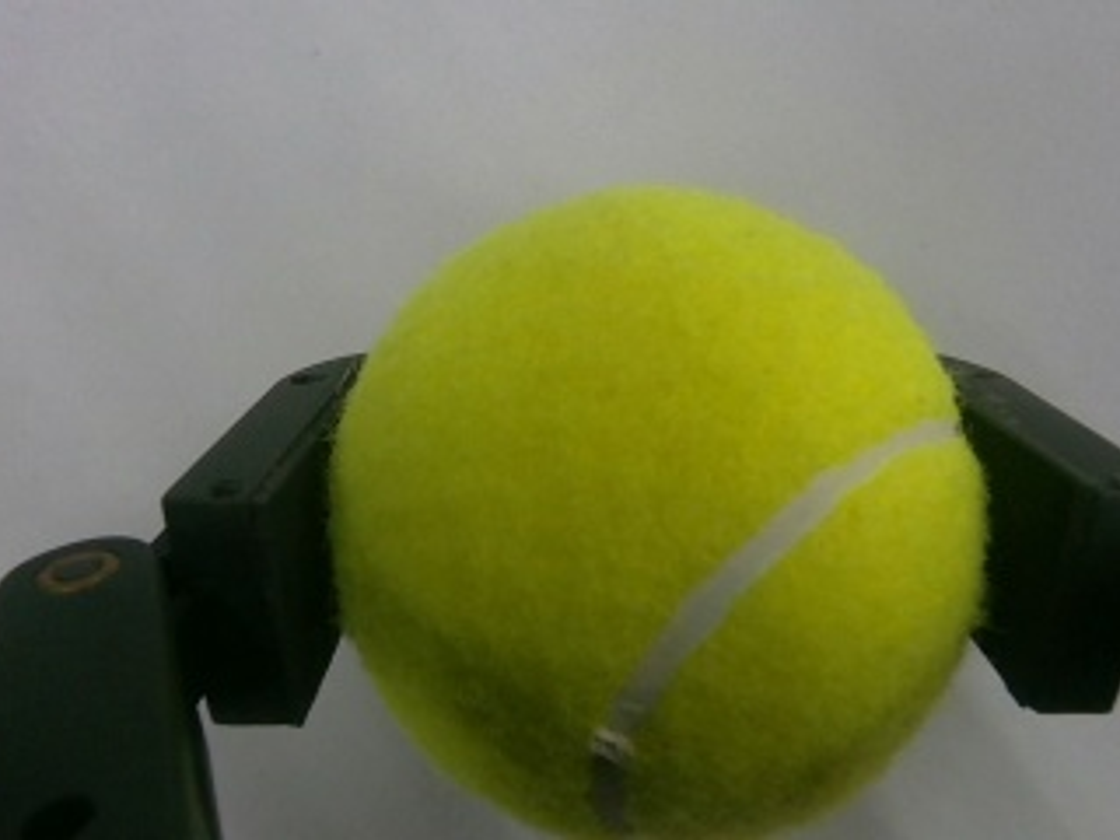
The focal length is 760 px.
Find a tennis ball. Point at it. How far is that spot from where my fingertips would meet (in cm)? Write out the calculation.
Where the fingertips would meet: at (639, 478), depth ≈ 11.2 cm
Tennis ball: at (656, 523), depth ≈ 6.3 cm
Ahead = object depth - fingertip depth = 6.3 - 11.2 = -4.9 cm
Right of the fingertips ≈ -0.3 cm
Down from the fingertips ≈ 0.0 cm
Total distance = √(ahead² + right² + down²) = √((-4.9)² + (-0.3)² + 0.0²) = 4.9 cm
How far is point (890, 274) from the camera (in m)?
0.12
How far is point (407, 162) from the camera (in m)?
0.12
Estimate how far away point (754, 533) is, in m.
0.06
